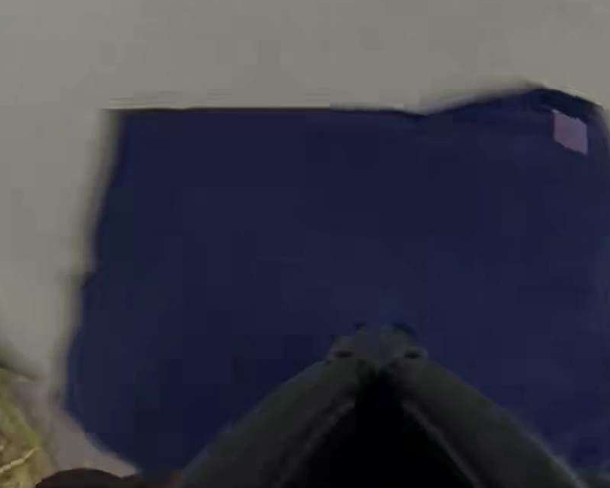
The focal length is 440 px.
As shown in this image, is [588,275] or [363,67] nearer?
[588,275]

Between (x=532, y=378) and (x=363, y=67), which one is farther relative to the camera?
(x=363, y=67)

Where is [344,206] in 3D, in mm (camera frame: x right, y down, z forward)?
(23, -23, 261)

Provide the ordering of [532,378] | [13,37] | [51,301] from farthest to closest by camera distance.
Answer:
[13,37] > [51,301] > [532,378]

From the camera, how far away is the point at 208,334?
0.251 meters

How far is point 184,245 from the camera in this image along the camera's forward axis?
26.5 cm

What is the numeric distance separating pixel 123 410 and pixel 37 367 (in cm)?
7.4

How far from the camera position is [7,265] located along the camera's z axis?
0.922ft

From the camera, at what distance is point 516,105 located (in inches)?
10.52

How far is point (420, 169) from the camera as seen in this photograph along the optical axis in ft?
0.859

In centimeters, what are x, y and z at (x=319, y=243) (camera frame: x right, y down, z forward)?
(0.8, 0.0, 25.7)

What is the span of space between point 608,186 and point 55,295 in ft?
1.263

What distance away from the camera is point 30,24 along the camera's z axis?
12.63 inches

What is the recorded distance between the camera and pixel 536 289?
0.242 meters

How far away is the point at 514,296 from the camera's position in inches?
9.53

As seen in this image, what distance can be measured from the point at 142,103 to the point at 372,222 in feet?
0.601

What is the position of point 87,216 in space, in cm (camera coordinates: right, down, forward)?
(-14.9, -1.2, 27.9)

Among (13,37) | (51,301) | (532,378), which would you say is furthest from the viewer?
(13,37)

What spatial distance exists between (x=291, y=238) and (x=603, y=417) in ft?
0.748

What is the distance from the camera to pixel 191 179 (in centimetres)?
27.5

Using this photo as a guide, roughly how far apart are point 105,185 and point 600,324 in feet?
1.108

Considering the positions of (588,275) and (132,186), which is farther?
(132,186)

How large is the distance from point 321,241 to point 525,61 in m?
0.203
